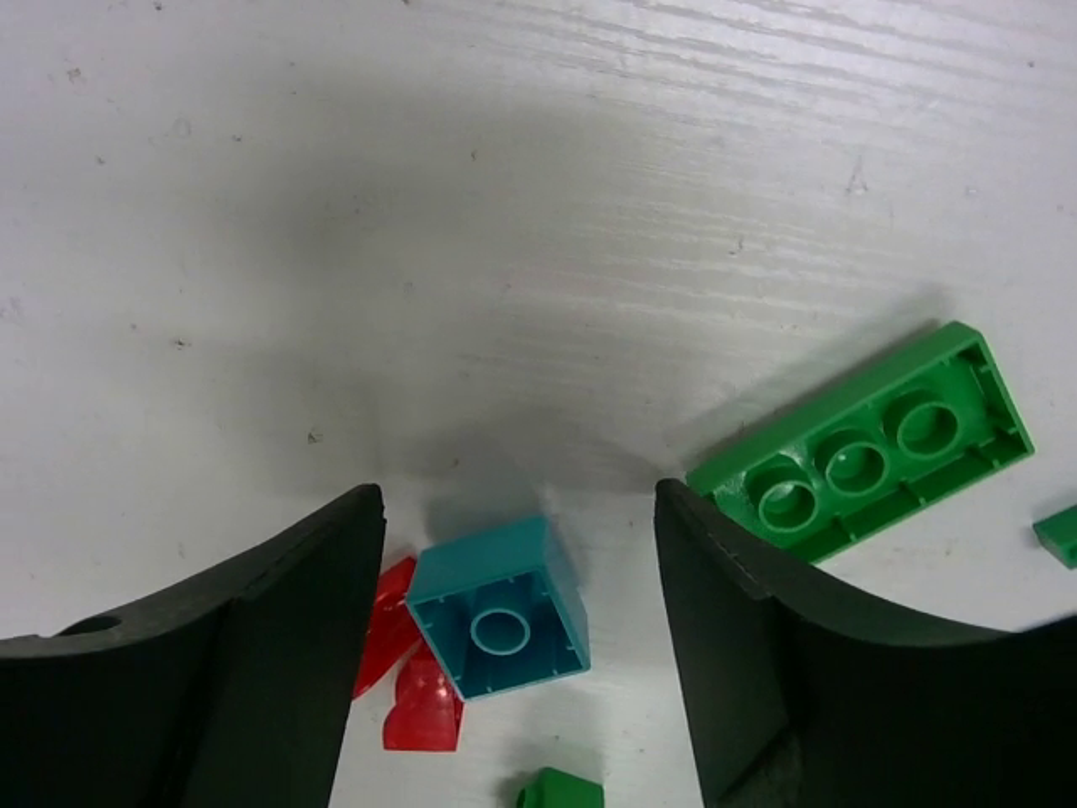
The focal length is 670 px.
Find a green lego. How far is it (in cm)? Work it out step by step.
Pixel: (926, 421)
Edges: (826, 393), (893, 523)
Size in pixels = √((893 − 826)² + (523 − 393)²) = 146 px
Actual size ≈ 3.2 cm
Depth = focal length × actual size / size in pixels = 670 × 3.2 / 146 = 14.7 cm
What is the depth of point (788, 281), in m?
0.134
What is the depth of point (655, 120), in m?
0.123
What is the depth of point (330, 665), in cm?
11.2
